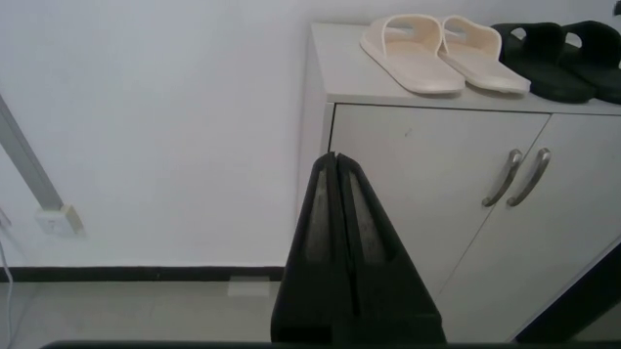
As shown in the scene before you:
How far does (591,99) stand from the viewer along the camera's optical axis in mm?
317

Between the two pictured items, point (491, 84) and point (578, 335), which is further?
point (578, 335)

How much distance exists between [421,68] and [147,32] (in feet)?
1.290

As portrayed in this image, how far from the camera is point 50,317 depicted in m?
0.703

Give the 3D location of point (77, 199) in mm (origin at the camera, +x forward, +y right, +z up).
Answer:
(622, -463, -51)

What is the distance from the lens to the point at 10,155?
1.757 ft

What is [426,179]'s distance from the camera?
1.150 feet

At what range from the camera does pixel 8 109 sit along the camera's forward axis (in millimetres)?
504

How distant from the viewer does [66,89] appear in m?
0.493

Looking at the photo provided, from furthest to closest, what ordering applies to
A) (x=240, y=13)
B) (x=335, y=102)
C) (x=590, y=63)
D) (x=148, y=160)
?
(x=148, y=160), (x=240, y=13), (x=590, y=63), (x=335, y=102)

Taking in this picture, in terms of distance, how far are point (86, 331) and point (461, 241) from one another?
2.606 feet

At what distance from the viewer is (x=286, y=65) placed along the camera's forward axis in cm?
49.9

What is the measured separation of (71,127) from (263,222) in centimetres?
39.1

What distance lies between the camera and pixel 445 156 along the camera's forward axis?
334mm

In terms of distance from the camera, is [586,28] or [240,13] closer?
[586,28]

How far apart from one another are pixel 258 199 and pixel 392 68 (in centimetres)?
43.2

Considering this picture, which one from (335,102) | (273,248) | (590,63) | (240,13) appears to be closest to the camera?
(335,102)

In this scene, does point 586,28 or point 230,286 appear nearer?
point 586,28

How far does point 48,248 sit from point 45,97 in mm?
386

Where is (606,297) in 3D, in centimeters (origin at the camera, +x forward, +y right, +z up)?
(57.1, 54.3, -22.6)

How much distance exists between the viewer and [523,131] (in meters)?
0.326

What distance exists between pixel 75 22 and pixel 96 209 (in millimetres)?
363

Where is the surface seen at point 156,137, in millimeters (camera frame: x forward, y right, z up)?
(556, -271, 65)
